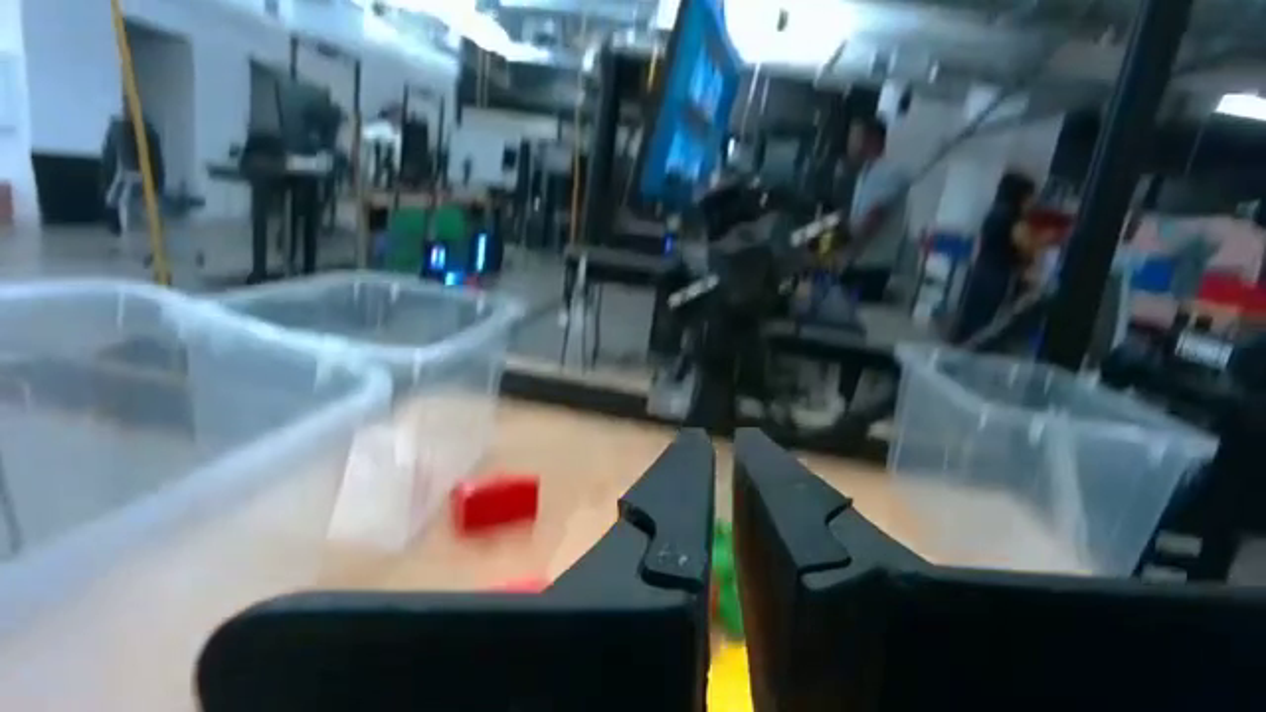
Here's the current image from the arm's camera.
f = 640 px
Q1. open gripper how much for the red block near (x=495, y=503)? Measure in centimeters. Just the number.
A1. 3.7

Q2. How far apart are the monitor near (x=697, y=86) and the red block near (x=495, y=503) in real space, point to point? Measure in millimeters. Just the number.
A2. 1182

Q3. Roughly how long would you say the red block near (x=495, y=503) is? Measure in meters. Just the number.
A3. 0.065

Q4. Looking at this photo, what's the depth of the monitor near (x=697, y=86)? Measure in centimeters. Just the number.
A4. 139.8

